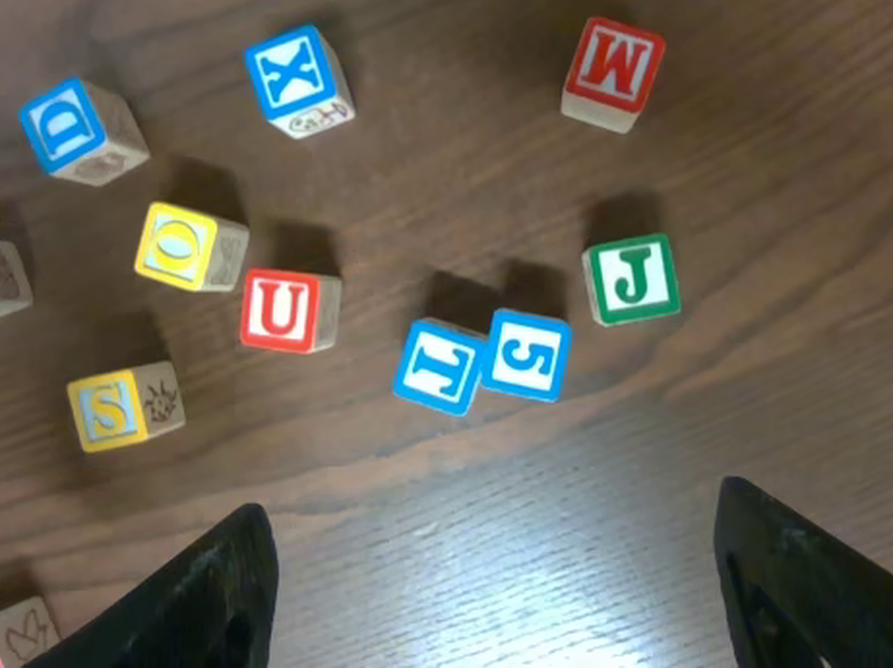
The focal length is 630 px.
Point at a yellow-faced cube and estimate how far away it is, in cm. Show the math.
Pixel: (126, 403)
Edges: (119, 370), (135, 442)
Size in the image = sqrt((135 - 119)^2 + (442 - 370)^2) = 74 px
Physical size ≈ 3.0 cm
Distance = focal length * physical size / size in the image = 630 * 3.0 / 74 = 25.5 cm
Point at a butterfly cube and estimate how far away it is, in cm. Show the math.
Pixel: (291, 60)
Edges: (282, 36), (317, 132)
Size in the image = sqrt((317 - 282)^2 + (132 - 36)^2) = 102 px
Physical size ≈ 3.9 cm
Distance = focal length * physical size / size in the image = 630 * 3.9 / 102 = 24.1 cm
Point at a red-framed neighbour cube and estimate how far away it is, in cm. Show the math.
Pixel: (291, 308)
Edges: (242, 306), (337, 318)
Size in the image = sqrt((337 - 242)^2 + (318 - 306)^2) = 96 px
Physical size ≈ 3.7 cm
Distance = focal length * physical size / size in the image = 630 * 3.7 / 96 = 24.3 cm
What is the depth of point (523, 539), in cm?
27.4
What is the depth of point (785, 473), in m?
0.263
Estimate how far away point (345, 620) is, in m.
0.282
